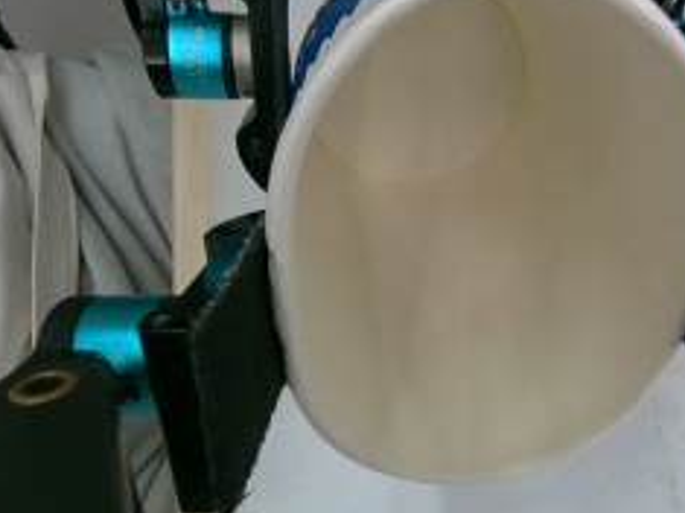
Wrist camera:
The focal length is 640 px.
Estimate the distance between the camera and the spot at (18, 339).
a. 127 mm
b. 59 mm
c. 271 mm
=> c
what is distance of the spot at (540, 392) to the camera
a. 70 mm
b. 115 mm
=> b
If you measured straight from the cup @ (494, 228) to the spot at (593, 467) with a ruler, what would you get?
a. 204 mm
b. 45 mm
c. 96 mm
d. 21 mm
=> c
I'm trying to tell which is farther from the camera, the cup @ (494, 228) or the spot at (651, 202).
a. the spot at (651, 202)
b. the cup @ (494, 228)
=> b
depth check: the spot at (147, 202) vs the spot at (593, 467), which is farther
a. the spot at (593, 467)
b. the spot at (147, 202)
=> b
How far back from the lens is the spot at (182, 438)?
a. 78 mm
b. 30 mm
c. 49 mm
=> a
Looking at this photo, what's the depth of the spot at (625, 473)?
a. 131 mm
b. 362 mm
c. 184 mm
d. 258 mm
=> c
